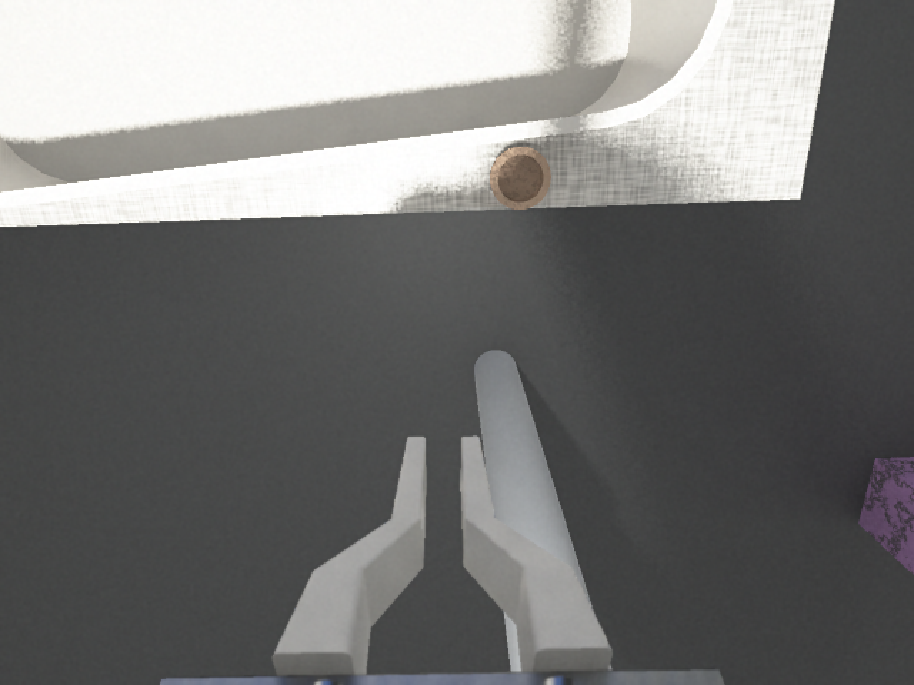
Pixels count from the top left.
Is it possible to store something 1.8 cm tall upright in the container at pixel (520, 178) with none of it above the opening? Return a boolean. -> false
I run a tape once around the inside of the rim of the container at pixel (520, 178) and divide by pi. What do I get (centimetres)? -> 2.5 cm
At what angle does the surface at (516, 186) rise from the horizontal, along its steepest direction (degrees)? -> 0°
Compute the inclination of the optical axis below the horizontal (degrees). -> 70°
